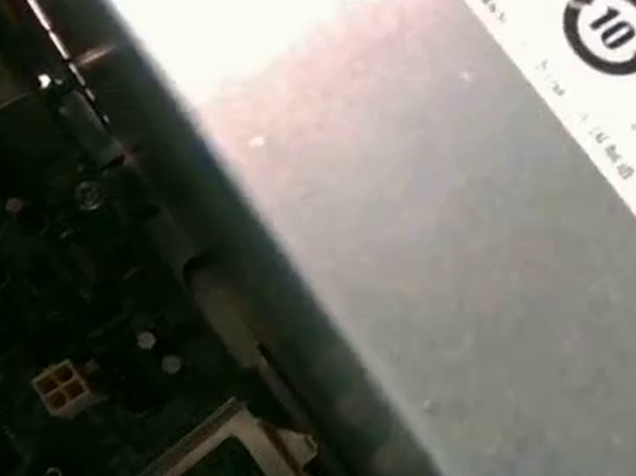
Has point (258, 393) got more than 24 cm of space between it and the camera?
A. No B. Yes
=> A.
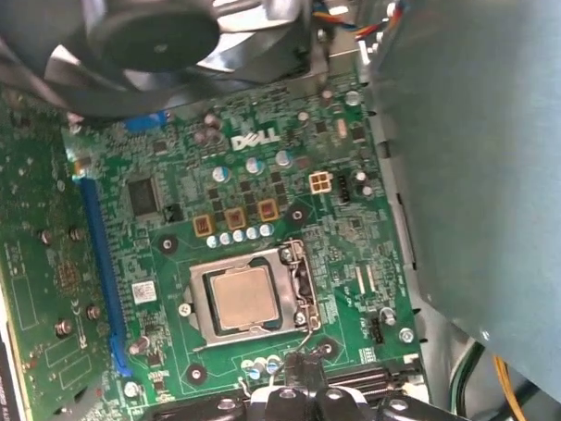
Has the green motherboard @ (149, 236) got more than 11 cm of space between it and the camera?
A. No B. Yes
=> B.
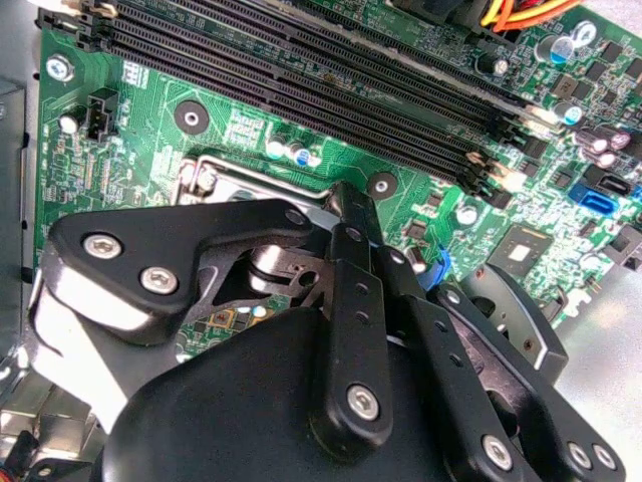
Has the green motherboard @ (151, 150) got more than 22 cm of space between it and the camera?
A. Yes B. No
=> B.
